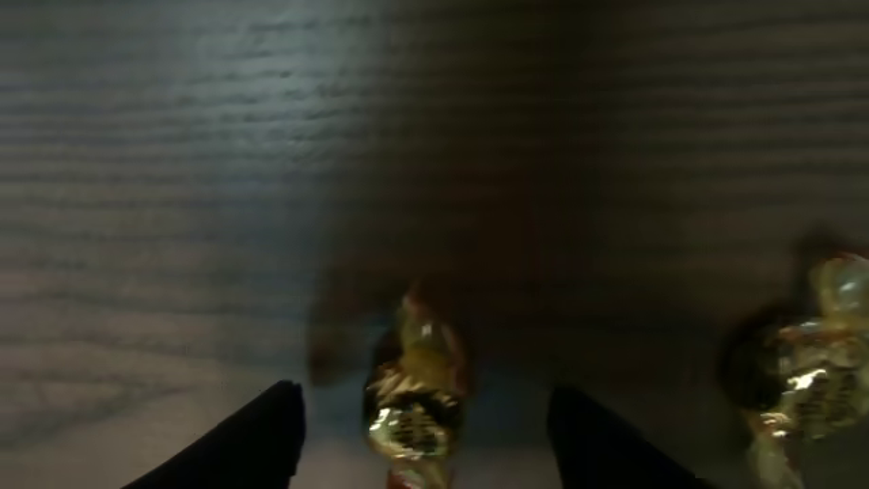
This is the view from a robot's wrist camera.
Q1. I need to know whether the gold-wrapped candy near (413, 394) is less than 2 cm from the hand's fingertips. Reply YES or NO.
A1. YES

